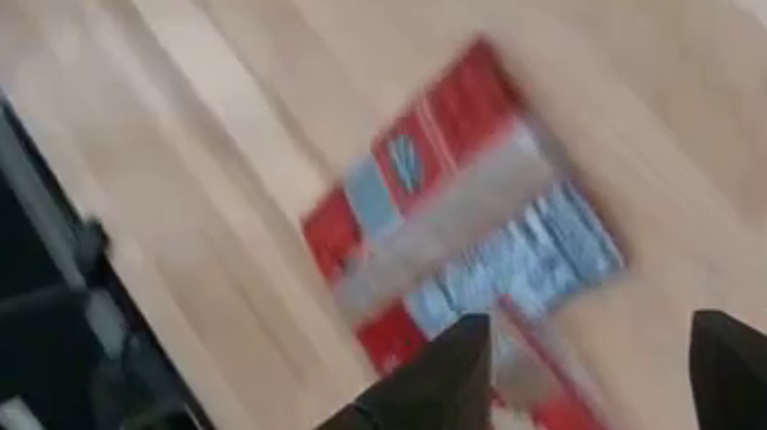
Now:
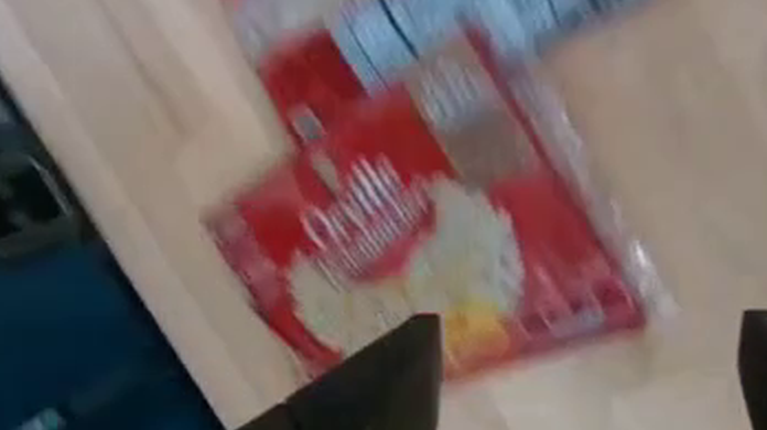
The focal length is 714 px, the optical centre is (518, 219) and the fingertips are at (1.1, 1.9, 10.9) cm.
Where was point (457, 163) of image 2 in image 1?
[505, 395]
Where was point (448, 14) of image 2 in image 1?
[486, 292]
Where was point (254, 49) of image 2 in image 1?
[353, 319]
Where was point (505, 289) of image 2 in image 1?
out of view
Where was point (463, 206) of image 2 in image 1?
[514, 426]
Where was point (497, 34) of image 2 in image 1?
[521, 304]
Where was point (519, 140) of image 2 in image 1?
[547, 375]
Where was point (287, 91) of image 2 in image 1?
[378, 348]
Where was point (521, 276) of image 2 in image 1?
out of view
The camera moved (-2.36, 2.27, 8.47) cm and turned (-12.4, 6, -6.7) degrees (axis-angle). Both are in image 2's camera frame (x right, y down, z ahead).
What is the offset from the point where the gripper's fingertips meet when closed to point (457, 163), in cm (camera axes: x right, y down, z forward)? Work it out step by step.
Same point in image 1: (505, 395)
Lens distortion: small
Corrected for the turn = (505, 395) rotated by (12.4, -6, 6.7) degrees = (420, 231)
Parallax in y = 231 - 163 = 68 px
Pixels from centre = 231 - 219 = 12 px
Depth = (focal length * move down - pixels from centre * move ahead) / parallax = (714 * 2.27 - 12 * 8.47) / 68 = (1620.78 - 101.64) / 68 = 1519.14 / 68 = 22.3 cm
Right of the camera = (x - centre x) * depth / focal length = (457 - 518) * 22.3 / 714 = -1.9 cm
Down from the camera = (y - centre y) * depth / focal length = (163 - 219) * 22.3 / 714 = -1.7 cm
Offset = (right, down, depth) - fingertips = (-1.9, -1.7, 22.3) - (1.1, 1.9, 10.9) = (-3.0, -3.6, 11.4) cm
Is that point where the fingertips would close? no
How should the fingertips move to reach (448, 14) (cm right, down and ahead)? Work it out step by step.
Same point in image 1: (486, 292)
Lens distortion: small
Corrected for the turn = (486, 292) rotated by (12.4, -6, 6.7) degrees = (411, 128)
Parallax in y = 128 - 14 = 114 px
Pixels from centre = 128 - 219 = -91 px
Depth = (focal length * move down - pixels from centre * move ahead) / parallax = (714 * 2.27 - (-91) * 8.47) / 114 = (1620.78 - (-770.77)) / 114 = 2391.55 / 114 = 21.0 cm
Right of the camera = (x - centre x) * depth / focal length = (448 - 518) * 21.0 / 714 = -2.1 cm
Down from the camera = (y - centre y) * depth / focal length = (14 - 219) * 21.0 / 714 = -6.0 cm
Offset = (right, down, depth) - fingertips = (-2.1, -6.0, 21.0) - (1.1, 1.9, 10.9) = (-3.2, -7.9, 10.1) cm
Is that point where the fingertips would close? no
